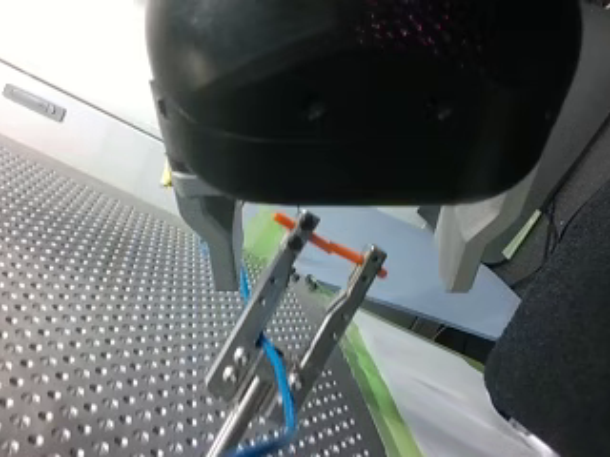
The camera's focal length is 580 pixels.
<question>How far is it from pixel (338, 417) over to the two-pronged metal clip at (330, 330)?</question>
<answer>304 millimetres</answer>
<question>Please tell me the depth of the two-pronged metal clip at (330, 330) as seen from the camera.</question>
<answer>180 millimetres</answer>
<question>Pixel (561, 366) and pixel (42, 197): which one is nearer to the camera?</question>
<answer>Pixel (42, 197)</answer>
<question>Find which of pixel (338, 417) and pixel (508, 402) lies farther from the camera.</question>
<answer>Pixel (508, 402)</answer>
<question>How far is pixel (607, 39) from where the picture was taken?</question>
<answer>1269 millimetres</answer>
